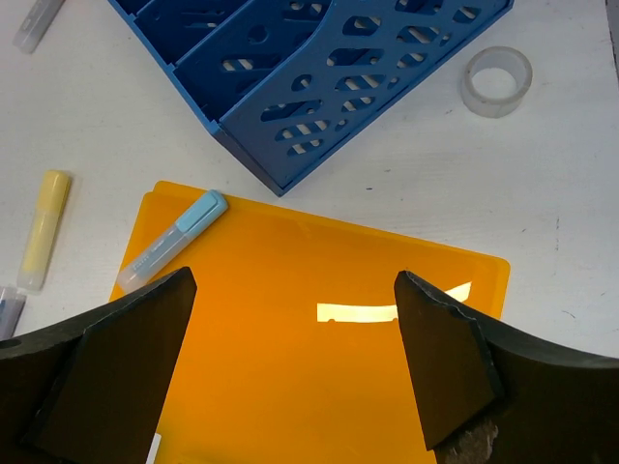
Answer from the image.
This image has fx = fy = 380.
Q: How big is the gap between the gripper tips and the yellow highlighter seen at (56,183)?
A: 33.4 centimetres
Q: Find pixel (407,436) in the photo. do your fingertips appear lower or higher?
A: higher
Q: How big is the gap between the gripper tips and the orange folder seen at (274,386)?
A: 17.5 centimetres
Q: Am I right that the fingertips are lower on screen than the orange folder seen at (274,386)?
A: no
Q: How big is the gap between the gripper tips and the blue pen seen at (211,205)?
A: 19.4 centimetres
